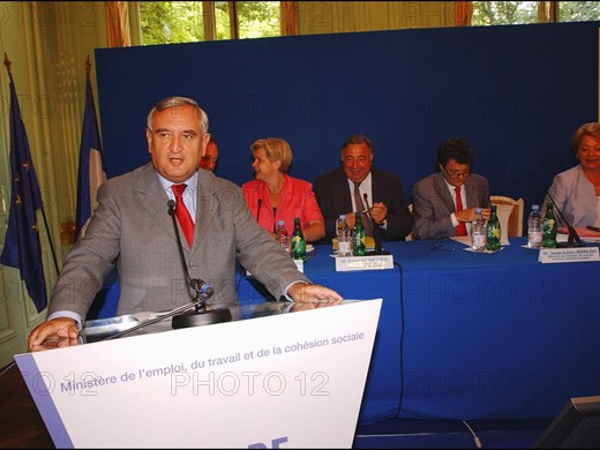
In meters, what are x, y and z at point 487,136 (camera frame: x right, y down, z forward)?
(1.60, -0.75, 4.63)

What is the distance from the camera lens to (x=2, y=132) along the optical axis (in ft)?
13.1

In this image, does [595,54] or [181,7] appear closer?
[595,54]

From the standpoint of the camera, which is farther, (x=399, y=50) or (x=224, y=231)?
(x=399, y=50)

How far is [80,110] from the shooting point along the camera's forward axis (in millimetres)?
5214

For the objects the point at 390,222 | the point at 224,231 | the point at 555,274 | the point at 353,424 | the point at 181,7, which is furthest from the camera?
the point at 181,7

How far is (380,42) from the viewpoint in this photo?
178 inches

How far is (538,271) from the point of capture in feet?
8.00

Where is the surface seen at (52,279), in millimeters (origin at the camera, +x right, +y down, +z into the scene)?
(-2229, 493, 4759)

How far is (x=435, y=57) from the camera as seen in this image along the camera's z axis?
4.54 metres

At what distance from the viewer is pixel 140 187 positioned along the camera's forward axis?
179 centimetres

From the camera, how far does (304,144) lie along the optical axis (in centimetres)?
461

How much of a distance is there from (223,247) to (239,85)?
117 inches

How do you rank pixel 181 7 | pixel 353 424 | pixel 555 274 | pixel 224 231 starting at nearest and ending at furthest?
pixel 353 424
pixel 224 231
pixel 555 274
pixel 181 7

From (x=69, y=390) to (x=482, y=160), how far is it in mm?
4324

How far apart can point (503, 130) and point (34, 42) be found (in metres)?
4.13

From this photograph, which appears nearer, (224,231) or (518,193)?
(224,231)

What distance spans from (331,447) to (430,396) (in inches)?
65.4

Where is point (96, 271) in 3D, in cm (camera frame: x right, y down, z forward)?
(-61, 14, 160)

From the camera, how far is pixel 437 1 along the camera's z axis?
591 cm

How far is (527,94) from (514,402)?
9.81ft

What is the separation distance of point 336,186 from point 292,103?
1.32 meters

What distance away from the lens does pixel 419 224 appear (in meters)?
3.30
